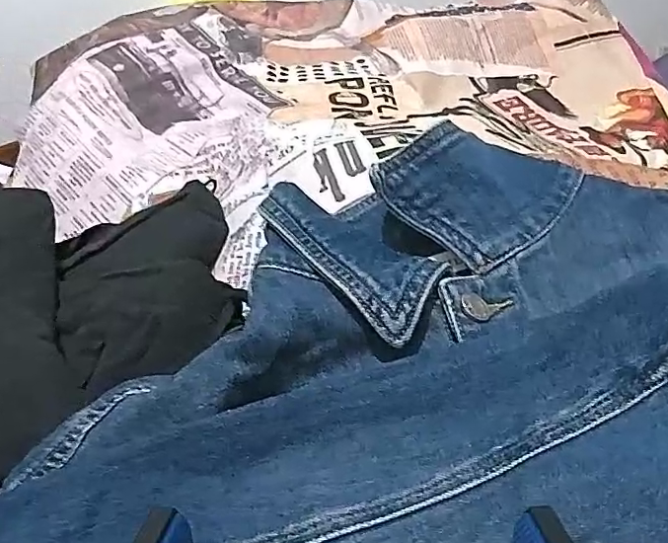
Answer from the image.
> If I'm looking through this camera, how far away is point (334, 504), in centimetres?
20.7 centimetres
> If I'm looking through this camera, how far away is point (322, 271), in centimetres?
27.0 centimetres
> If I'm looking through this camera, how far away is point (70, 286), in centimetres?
37.1 centimetres
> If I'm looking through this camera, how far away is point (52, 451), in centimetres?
24.7 centimetres
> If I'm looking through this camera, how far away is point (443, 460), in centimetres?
20.9 centimetres
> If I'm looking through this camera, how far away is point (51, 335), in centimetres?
31.0 centimetres
